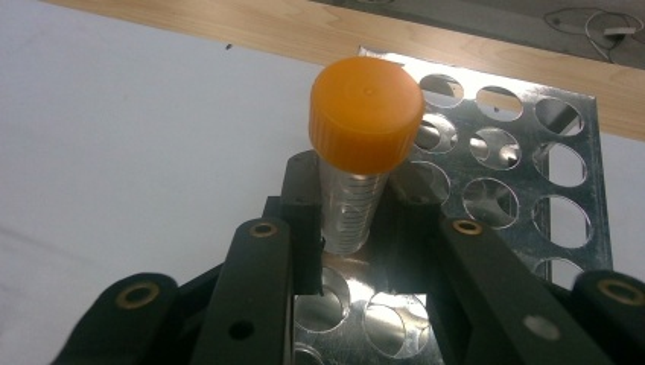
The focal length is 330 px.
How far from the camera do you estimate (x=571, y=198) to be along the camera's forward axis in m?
0.113

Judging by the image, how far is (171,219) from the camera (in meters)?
0.186

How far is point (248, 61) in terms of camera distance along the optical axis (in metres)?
0.247

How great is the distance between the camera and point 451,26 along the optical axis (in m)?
1.351

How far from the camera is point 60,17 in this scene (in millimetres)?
269

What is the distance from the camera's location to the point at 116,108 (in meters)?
0.224

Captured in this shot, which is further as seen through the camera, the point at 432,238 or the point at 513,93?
the point at 513,93

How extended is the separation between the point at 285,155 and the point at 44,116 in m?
0.166

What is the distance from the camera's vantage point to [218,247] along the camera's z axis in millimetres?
179

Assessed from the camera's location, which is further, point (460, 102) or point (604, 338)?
point (460, 102)

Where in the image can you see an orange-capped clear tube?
[367,114]

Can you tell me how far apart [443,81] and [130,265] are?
0.589ft

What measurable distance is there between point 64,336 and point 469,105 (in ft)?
0.697

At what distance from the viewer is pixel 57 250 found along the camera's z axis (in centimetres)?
17.7

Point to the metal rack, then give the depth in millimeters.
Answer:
[533, 166], 120 millimeters

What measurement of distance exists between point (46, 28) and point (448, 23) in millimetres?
1429

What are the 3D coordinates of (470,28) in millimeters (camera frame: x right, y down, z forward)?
(612, -635, 1352)

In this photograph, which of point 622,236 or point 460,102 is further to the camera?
point 622,236

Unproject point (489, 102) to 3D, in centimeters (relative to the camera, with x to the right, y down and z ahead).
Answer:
(6.9, -3.3, 13.5)
